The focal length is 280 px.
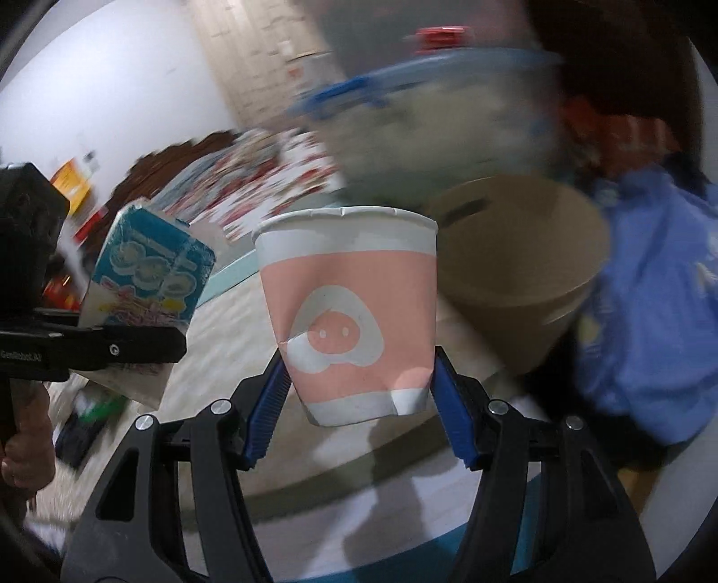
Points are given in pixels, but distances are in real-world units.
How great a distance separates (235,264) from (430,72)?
38.2cm

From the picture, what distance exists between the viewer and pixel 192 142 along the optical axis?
1.859 meters

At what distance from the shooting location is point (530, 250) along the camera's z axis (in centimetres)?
32.2

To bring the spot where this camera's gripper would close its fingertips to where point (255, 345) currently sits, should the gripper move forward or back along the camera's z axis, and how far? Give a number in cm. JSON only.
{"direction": "forward", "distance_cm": 10.3}

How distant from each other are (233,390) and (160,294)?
120mm

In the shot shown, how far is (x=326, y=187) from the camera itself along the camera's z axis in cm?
71.9

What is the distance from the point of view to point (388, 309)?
101 mm

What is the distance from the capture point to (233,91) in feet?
5.657

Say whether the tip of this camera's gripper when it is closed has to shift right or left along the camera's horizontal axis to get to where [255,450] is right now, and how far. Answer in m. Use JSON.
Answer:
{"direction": "left", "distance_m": 0.030}

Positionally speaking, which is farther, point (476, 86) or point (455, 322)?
point (476, 86)

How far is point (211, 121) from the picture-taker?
1.891 meters

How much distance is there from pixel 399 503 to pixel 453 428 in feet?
0.224

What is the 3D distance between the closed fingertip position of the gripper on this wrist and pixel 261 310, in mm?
174

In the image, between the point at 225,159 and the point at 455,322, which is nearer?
the point at 455,322

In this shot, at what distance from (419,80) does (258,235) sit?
304mm

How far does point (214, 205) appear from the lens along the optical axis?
1308 mm

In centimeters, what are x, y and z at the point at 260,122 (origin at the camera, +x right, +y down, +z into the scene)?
(-76.3, -129.5, 178.5)

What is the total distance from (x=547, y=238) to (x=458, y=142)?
0.172 m

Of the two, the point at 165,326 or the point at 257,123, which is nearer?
the point at 165,326

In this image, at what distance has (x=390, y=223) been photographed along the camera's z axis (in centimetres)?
10.1

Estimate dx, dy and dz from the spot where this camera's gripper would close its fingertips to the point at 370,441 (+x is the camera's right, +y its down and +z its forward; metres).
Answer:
(0.006, 0.049, 0.008)

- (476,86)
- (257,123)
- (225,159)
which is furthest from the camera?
(257,123)

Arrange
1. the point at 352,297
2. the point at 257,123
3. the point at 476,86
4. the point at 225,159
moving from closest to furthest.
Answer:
the point at 352,297
the point at 476,86
the point at 225,159
the point at 257,123

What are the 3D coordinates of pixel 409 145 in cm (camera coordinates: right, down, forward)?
(7.5, -21.1, 36.8)

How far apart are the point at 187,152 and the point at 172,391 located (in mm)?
2420

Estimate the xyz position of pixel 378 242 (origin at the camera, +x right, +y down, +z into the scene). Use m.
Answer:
(0.007, -0.016, 0.100)

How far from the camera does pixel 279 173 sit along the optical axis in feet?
3.924
